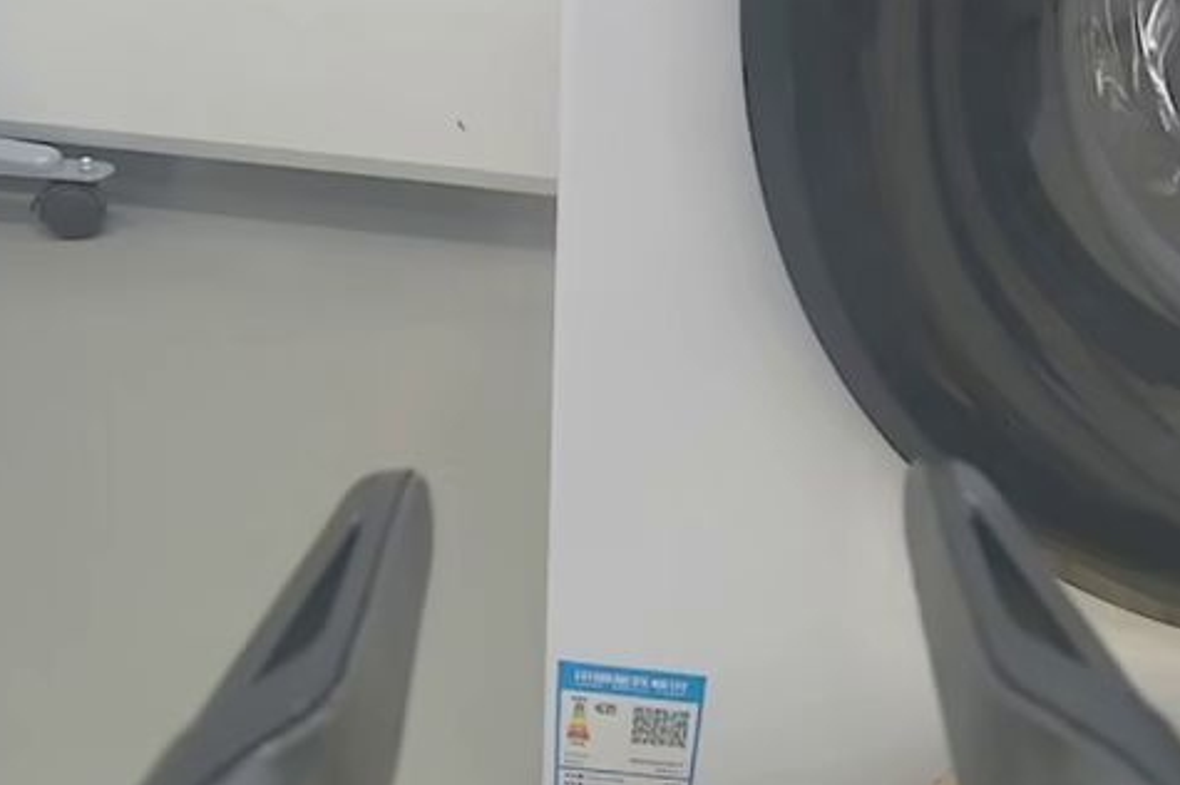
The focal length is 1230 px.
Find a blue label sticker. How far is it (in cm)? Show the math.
Pixel: (627, 711)
Edge pixels: (558, 738), (694, 752)
Size in the image = √((694 − 558)² + (752 − 738)²) = 137 px
Actual size ≈ 5.5 cm
Depth = focal length × actual size / size in the image = 1230 × 5.5 / 137 = 49.4 cm
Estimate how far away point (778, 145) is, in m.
0.322
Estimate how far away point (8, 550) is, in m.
0.689
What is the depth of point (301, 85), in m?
0.916
